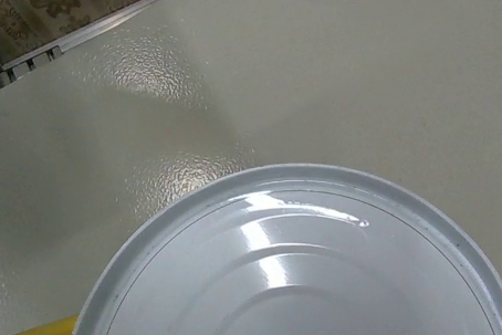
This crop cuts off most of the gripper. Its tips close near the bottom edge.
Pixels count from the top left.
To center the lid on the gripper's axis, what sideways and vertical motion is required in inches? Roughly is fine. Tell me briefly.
Go 0 in left and 1 in up.
